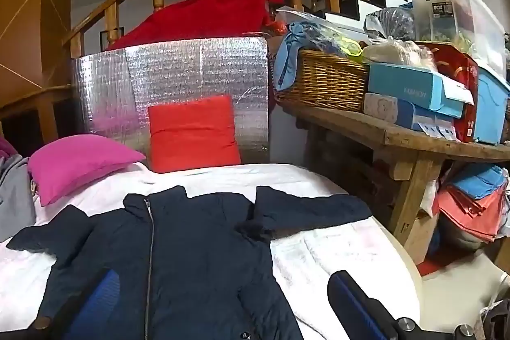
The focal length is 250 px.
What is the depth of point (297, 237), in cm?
55.6
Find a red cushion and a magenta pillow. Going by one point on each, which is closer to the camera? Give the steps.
Red cushion: at (193, 134), depth ~ 109.0 cm
Magenta pillow: at (71, 162), depth ~ 71.1 cm
Comparison: 71.1 < 109.0
Closer: magenta pillow
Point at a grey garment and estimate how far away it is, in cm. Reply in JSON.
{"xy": [7, 180], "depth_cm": 68.3}
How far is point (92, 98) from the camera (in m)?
1.08
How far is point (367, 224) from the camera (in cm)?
57.8
